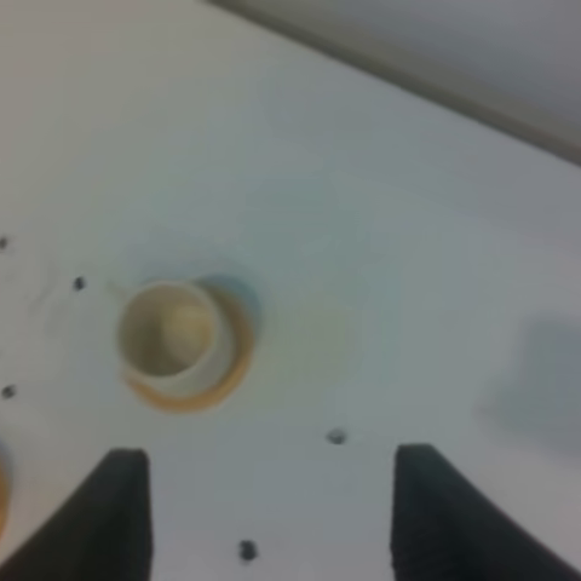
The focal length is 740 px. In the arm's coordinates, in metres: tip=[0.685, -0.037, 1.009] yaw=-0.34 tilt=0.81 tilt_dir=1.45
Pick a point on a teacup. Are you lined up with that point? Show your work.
Teacup: pixel (171, 333)
Where the gripper would land if lowered vertically: (354, 553)
Error right in the picture: about -0.091 m
Error up in the picture: about 0.112 m
Picture right, in the arm's axes = (cos(yaw), sin(yaw)) = (cos(-0.34), sin(-0.34)) = (0.943, -0.333)
Picture up, in the arm's axes = (-sin(yaw), cos(yaw)) = (0.333, 0.943)
Move = error right * picture right + error up * picture up = -0.091 * (0.943, -0.333) + 0.112 * (0.333, 0.943) = (-0.049, 0.136) m
New position = tip + move = (0.685, -0.037) + (-0.049, 0.136) = (0.636, 0.099) m
Distance to move = sqrt((-0.049)^2 + 0.136^2) = 0.145 m
Lined up (within 0.02 m)? 0.145 >= 0.02, so no
